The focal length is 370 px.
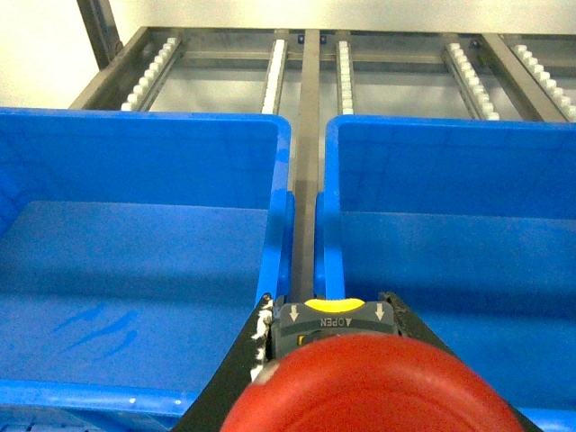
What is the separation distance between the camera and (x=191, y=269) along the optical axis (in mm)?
480

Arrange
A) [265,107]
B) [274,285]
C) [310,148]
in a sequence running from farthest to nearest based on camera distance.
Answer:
[265,107] > [310,148] > [274,285]

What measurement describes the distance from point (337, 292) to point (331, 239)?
0.052m

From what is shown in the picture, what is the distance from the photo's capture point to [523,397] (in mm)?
381

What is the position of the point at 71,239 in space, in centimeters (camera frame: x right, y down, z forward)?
(-31.9, 2.1, 51.1)

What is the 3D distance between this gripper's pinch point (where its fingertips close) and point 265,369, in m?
0.029

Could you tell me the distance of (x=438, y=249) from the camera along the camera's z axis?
50.0cm

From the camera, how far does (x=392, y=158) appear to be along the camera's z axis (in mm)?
457

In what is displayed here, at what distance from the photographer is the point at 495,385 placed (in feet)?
1.277

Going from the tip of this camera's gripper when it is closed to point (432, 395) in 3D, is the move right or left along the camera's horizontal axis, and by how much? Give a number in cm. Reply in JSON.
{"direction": "right", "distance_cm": 1.8}

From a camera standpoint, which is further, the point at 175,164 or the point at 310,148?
the point at 310,148

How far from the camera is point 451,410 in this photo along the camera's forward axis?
0.065 metres

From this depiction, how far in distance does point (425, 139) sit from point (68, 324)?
1.584ft

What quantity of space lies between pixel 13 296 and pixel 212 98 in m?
0.815

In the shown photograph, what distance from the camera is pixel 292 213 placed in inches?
14.39

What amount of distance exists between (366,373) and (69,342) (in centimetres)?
46.5

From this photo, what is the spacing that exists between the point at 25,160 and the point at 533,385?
0.684 m

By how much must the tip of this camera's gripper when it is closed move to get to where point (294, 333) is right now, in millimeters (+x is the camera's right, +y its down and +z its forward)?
(-9, 2, -17)

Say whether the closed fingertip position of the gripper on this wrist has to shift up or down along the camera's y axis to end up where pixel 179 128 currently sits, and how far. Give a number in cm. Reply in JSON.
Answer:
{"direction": "up", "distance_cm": 13.9}

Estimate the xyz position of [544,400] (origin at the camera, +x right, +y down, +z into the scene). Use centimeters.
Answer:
(25.8, 18.4, 37.7)

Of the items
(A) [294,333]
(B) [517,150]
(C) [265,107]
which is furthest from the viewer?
(C) [265,107]

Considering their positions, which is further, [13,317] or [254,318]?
[13,317]

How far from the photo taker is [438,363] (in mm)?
72

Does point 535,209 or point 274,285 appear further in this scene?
point 535,209

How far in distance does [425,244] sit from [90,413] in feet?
1.389

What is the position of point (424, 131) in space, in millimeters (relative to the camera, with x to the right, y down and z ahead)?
(150, -109, 425)

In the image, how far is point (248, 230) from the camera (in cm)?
51.5
